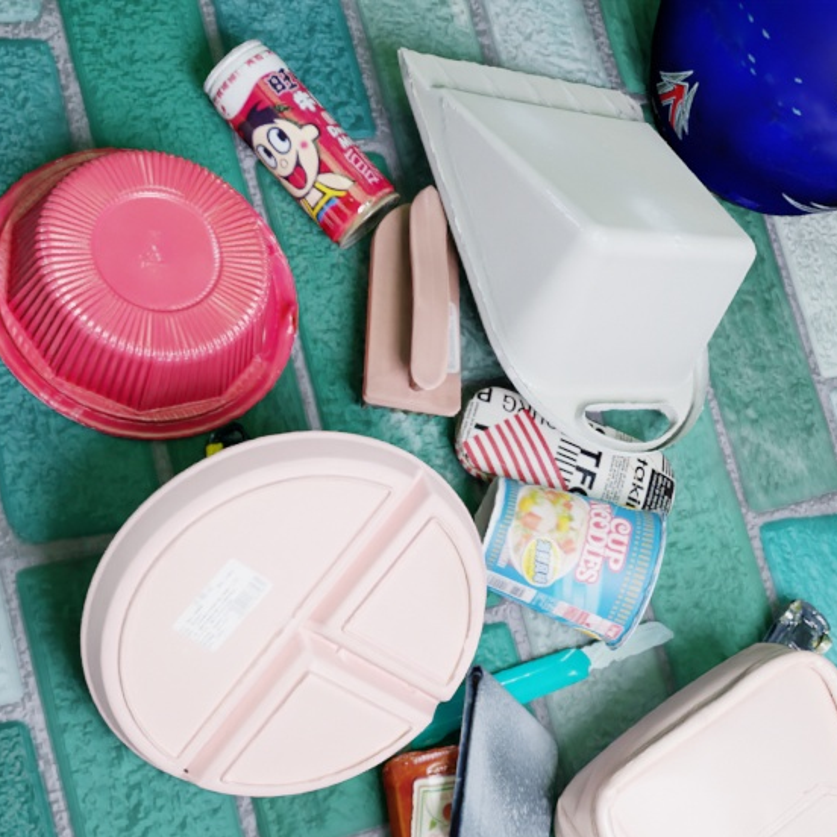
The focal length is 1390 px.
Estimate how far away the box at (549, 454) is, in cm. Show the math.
Opposite edges: (455, 428), (673, 471)
Physical size across the line of sight ≈ 14.9 cm
Apparent size = √((673 − 455)² + (471 − 428)²) = 222 px
Distance = focal length × physical size / apparent size = 1390 × 14.9 / 222 = 93.3 cm
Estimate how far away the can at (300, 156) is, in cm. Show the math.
Opposite edges: (224, 56), (371, 223)
Physical size across the line of sight ≈ 14.4 cm
Apparent size = √((371 − 224)² + (223 − 56)²) = 222 px
Distance = focal length × physical size / apparent size = 1390 × 14.4 / 222 = 90.2 cm
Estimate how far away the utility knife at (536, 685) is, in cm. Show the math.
Opposite edges: (408, 746), (669, 628)
Physical size across the line of sight ≈ 18.6 cm
Apparent size = √((669 − 408)² + (746 − 628)²) = 286 px
Distance = focal length × physical size / apparent size = 1390 × 18.6 / 286 = 90.4 cm
